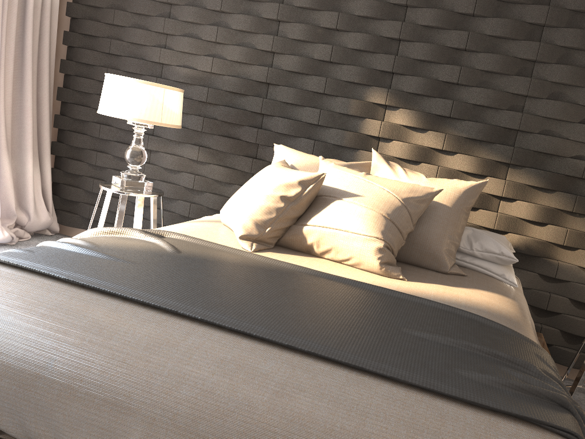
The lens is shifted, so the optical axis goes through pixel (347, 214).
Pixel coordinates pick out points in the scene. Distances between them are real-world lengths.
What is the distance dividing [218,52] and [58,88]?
1277mm

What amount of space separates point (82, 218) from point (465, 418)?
11.3 ft

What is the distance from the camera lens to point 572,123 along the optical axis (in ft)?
9.38

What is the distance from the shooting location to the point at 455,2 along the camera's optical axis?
295 centimetres

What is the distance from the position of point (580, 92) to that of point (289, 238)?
1.86 m

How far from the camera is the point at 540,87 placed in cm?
287

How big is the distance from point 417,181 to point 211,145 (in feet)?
5.27

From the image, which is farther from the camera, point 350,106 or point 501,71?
point 350,106

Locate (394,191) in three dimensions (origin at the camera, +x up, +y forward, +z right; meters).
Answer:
(0.10, 2.25, 0.21)

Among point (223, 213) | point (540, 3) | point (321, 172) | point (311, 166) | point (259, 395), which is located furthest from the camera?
point (540, 3)

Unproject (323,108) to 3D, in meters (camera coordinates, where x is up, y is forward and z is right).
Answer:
(0.68, 3.22, -0.16)

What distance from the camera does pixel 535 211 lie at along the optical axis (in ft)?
9.60

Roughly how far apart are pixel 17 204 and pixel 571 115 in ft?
12.0

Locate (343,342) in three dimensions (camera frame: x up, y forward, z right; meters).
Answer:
(-0.34, 1.35, -0.01)

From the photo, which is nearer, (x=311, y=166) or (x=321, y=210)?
(x=321, y=210)

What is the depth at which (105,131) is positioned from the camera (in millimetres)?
3588

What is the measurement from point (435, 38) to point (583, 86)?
0.88 m

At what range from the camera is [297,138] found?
129 inches

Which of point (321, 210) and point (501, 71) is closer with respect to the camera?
point (321, 210)

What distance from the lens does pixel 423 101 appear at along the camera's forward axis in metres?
3.06

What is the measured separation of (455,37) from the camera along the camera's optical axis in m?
2.96

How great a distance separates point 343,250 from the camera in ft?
7.01

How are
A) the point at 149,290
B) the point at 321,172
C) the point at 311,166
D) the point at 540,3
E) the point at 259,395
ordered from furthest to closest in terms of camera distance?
the point at 540,3, the point at 311,166, the point at 321,172, the point at 149,290, the point at 259,395
